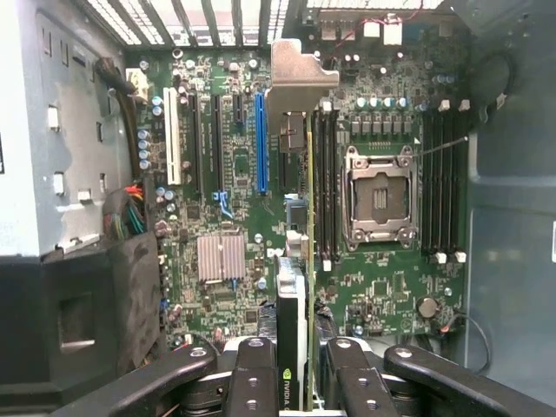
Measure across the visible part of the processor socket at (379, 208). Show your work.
Physical size ≈ 8.3 cm
Edges: (379, 155), (379, 241)
Size in pixels = 241 − 155 = 86 px
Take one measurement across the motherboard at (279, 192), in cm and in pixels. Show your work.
Physical size ≈ 30.4 cm
Edges: (155, 204), (465, 175)
Size in pixels = √((465 − 155)² + (204 − 175)²) = 311 px
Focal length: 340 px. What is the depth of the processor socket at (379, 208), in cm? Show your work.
Distance = focal length × physical size ÷ size in pixels = 340 × 8.3 ÷ 86 = 32.8 cm
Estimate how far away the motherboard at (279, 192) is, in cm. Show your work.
Distance = focal length × physical size ÷ size in pixels = 340 × 30.4 ÷ 311 = 33.2 cm
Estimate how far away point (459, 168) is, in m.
0.339
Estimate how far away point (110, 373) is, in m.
0.216
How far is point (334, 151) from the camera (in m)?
0.327
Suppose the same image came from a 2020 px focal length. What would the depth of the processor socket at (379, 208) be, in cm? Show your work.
Distance = focal length × physical size ÷ size in pixels = 2020 × 8.3 ÷ 86 = 195.0 cm
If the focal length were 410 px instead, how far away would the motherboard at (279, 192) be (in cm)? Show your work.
Distance = focal length × physical size ÷ size in pixels = 410 × 30.4 ÷ 311 = 40.1 cm
